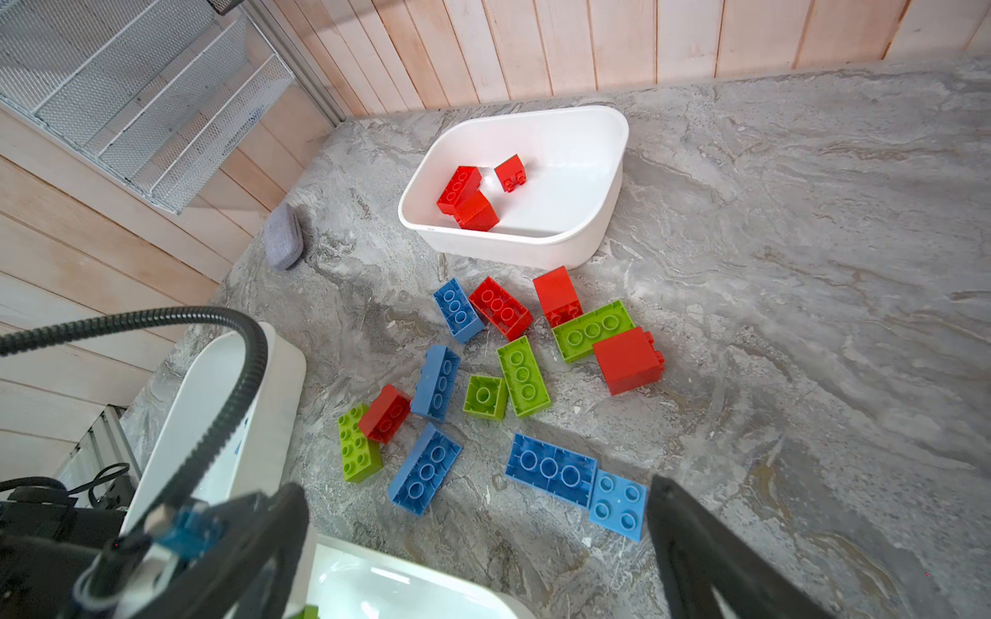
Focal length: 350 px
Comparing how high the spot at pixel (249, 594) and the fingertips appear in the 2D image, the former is lower.
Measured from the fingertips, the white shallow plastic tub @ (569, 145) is 0.387 m away.
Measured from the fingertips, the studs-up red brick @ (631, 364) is 0.201 m away.
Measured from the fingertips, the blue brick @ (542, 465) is 0.184 m away.
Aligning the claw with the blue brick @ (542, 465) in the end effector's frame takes 0.055 m right and 0.130 m down.
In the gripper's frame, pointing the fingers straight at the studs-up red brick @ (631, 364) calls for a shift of 0.121 m right and 0.065 m down.
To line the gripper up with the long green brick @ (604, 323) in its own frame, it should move 0.117 m right and 0.061 m down.
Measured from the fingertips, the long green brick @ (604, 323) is 0.236 m away.
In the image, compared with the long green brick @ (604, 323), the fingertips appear lower.
